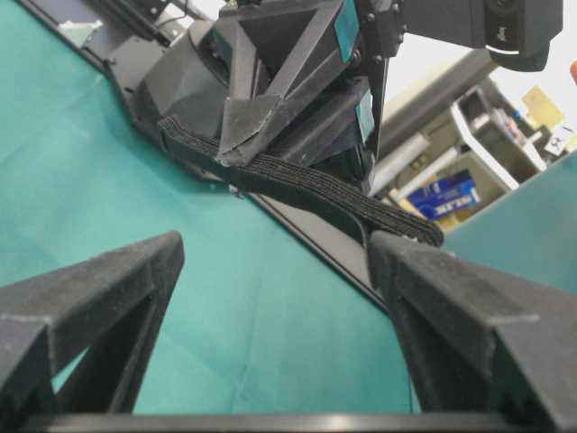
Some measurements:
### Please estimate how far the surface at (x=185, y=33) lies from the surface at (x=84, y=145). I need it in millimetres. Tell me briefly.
A string stretched from the surface at (x=185, y=33) to the surface at (x=84, y=145) would measure 148 mm.

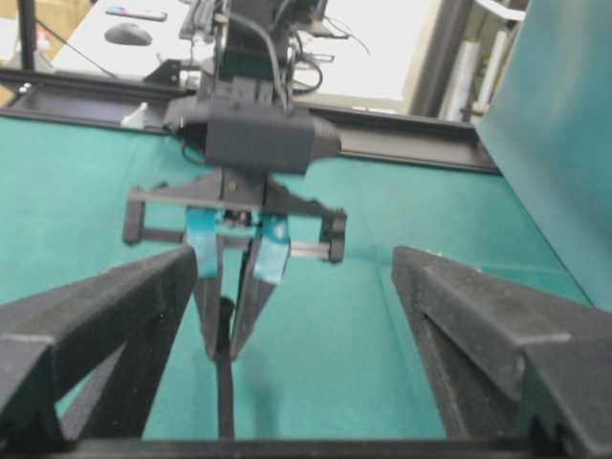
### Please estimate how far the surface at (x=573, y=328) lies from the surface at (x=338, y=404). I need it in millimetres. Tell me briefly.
A string stretched from the surface at (x=573, y=328) to the surface at (x=338, y=404) would measure 380 mm.

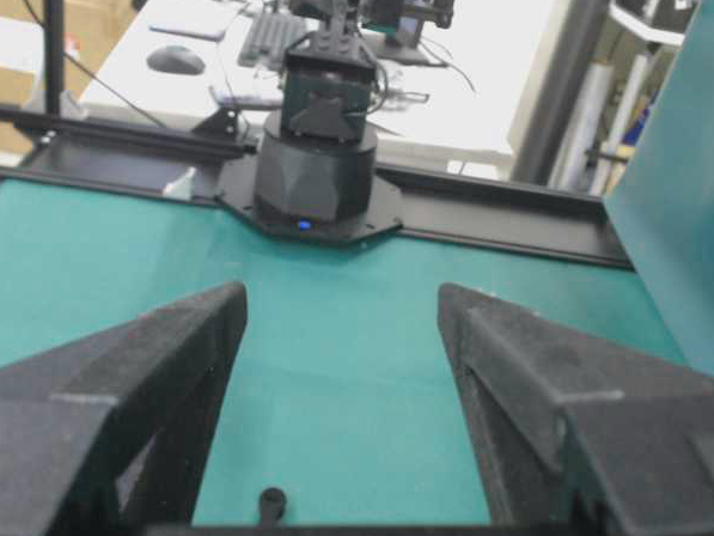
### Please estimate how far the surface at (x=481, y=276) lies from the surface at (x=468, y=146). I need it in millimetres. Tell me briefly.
A string stretched from the surface at (x=481, y=276) to the surface at (x=468, y=146) would measure 352 mm.

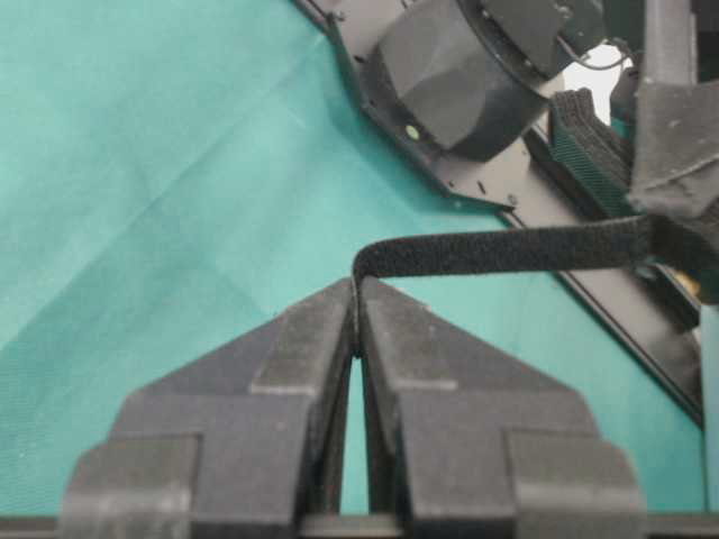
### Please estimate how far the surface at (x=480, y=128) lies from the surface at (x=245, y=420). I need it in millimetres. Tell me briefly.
A string stretched from the surface at (x=480, y=128) to the surface at (x=245, y=420) would measure 420 mm.

